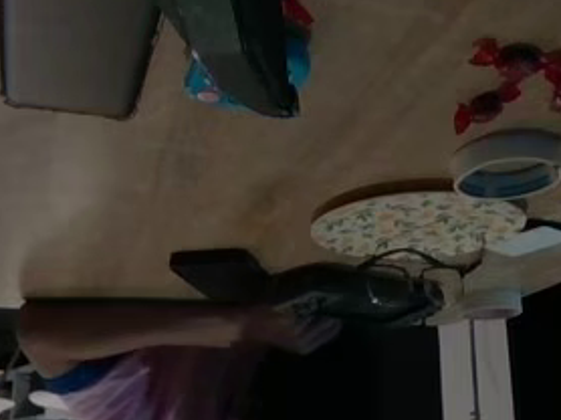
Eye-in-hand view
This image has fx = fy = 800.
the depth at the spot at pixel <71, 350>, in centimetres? Approx. 94.1cm
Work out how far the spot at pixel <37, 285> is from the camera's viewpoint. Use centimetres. Approx. 90.2cm
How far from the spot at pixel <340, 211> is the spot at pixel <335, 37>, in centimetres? Approx. 25.8cm
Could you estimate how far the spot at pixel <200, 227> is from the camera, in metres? Approx. 0.721m
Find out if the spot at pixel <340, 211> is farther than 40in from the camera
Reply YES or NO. NO
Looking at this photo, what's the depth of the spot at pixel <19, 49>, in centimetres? Approx. 41.6cm
